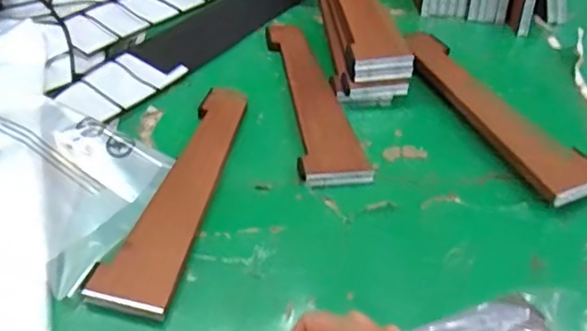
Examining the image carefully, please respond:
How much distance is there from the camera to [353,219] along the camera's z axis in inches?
25.18

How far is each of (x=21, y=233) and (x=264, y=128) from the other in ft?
0.97

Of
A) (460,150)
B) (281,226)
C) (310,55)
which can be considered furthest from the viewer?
(310,55)

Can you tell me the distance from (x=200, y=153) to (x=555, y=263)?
15.57 inches

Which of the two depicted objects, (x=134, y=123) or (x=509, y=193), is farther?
(x=134, y=123)

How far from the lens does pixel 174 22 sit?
3.030 feet

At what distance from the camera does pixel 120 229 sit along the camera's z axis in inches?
24.49

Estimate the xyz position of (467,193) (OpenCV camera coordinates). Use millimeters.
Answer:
(194, 31, 677)

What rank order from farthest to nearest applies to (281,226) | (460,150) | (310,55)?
1. (310,55)
2. (460,150)
3. (281,226)

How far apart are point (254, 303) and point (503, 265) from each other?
0.819 ft

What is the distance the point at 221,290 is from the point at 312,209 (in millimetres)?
136

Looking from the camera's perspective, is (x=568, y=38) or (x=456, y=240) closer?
(x=456, y=240)

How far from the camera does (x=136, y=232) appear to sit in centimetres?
61.0

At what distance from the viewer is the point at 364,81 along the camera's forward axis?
0.79 meters

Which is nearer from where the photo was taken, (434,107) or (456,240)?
(456,240)

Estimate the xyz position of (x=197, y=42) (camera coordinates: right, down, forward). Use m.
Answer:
(-0.138, -0.179, 0.883)

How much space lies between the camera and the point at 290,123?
0.75 m

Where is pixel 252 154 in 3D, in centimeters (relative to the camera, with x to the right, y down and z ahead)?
(-4.8, -1.2, 70.6)

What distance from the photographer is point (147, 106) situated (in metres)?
0.77

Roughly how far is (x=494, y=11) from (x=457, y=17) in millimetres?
56

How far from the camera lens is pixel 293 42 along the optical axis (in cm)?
86.8

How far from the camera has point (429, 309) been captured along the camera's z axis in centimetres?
56.1

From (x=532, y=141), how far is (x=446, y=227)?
0.531 feet
